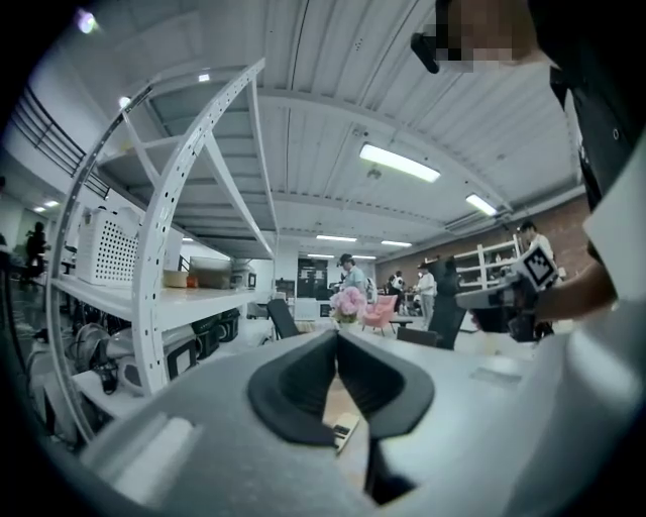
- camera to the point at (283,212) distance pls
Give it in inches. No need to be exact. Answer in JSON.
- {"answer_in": 147}
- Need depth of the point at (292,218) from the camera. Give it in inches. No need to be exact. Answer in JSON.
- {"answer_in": 160}
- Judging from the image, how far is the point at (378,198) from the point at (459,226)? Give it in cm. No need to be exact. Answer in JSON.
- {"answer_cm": 293}
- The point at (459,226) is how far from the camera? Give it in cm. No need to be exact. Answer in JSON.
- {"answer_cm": 376}
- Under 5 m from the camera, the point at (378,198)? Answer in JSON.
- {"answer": true}
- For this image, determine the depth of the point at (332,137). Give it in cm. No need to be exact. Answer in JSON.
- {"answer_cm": 170}
